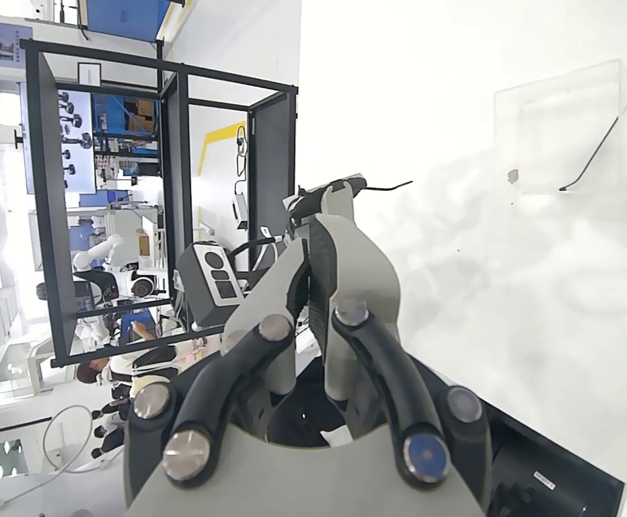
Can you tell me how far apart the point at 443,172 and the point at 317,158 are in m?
0.274

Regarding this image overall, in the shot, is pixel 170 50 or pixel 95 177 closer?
pixel 95 177

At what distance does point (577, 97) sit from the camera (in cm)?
24.6

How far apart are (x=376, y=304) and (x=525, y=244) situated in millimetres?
283

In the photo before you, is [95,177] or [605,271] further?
[95,177]

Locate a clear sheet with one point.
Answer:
(543, 136)

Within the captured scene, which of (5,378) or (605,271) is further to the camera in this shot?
(5,378)

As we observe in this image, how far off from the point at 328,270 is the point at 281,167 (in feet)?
3.959

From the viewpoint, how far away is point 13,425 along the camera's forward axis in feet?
12.561

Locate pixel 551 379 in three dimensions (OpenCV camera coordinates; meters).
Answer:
(0.220, 0.114, 0.299)

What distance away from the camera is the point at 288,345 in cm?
8.5

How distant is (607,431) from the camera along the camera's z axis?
263mm

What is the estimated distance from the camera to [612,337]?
25.5 centimetres

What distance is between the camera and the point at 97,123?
4.209 meters

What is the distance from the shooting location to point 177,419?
68 millimetres

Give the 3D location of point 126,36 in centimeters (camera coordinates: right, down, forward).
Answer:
(-299.9, -345.6, 464.4)

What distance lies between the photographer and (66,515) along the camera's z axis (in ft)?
1.170

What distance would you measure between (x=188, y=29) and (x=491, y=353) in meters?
5.376
